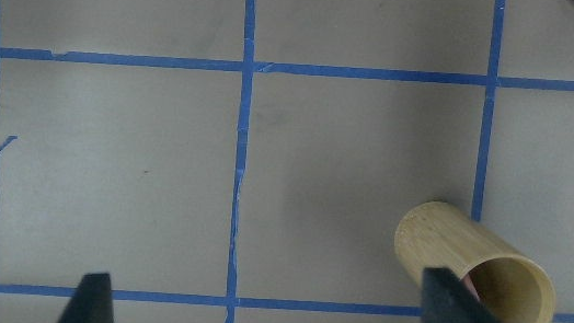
Are the gripper fingertips closer than 17 cm to the bamboo cup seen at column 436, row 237? Write 1 for yes and 0 for no.
Answer:
0
